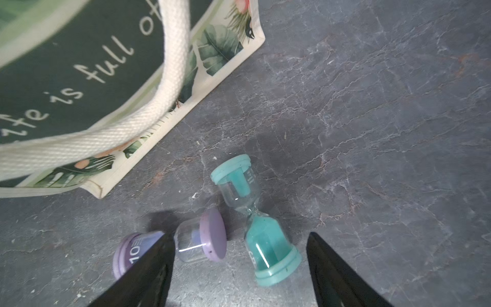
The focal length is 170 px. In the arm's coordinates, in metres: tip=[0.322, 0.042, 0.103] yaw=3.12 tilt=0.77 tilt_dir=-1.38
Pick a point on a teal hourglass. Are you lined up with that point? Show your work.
Teal hourglass: at (261, 238)
Going straight down, the gripper lands at: (255, 232)
Offset right in the image ≈ 0.005 m
Offset up in the image ≈ -0.004 m
Image right, in the arm's axes = (cos(yaw), sin(yaw)) = (cos(3.12), sin(3.12)) = (-1.000, 0.022)
Image up, in the arm's axes = (-sin(yaw), cos(yaw)) = (-0.022, -1.000)
Move = offset right × image right + offset up × image up = 0.005 × (-1.000, 0.022) + (-0.004) × (-0.022, -1.000) = (-0.005, 0.004) m
Target = tip + move = (0.322, 0.042) + (-0.005, 0.004) = (0.317, 0.046) m
Length of the move = √((-0.005)² + 0.004²) = 0.006 m
Lined up (within 0.02 m)? 0.006 < 0.02, so yes
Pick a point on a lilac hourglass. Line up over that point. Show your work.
Lilac hourglass: at (212, 237)
Going straight down, the gripper lands at: (255, 232)
Offset right in the image ≈ -0.038 m
Offset up in the image ≈ -0.005 m
Image right, in the arm's axes = (cos(yaw), sin(yaw)) = (cos(3.12), sin(3.12)) = (-1.000, 0.022)
Image up, in the arm's axes = (-sin(yaw), cos(yaw)) = (-0.022, -1.000)
Move = offset right × image right + offset up × image up = -0.038 × (-1.000, 0.022) + (-0.005) × (-0.022, -1.000) = (0.038, 0.004) m
Target = tip + move = (0.322, 0.042) + (0.038, 0.004) = (0.360, 0.046) m
Length of the move = √(0.038² + 0.004²) = 0.038 m
Lined up already (within 0.02 m)? 0.038 ≥ 0.02, so no
